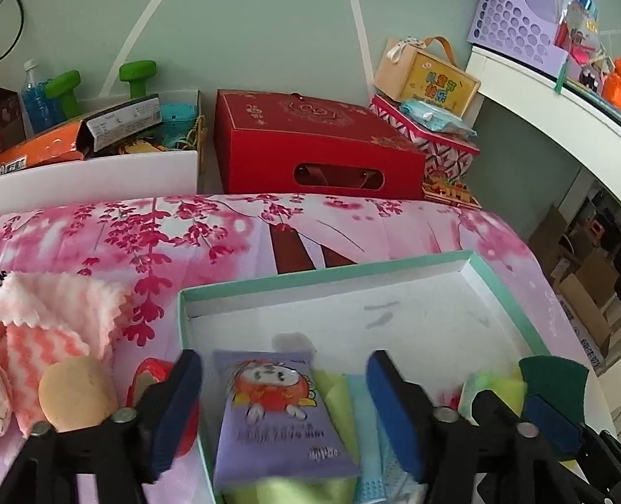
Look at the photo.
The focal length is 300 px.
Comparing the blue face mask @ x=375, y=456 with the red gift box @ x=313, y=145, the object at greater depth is the red gift box.
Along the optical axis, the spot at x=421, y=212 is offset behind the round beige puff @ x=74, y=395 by 266 millimeters.
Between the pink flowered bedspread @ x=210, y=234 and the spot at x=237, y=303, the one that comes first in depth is the spot at x=237, y=303.
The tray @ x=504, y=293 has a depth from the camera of 260 millimeters.
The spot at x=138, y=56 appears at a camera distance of 412 millimeters.
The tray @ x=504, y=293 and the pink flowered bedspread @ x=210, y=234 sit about 290 millimeters from each other.
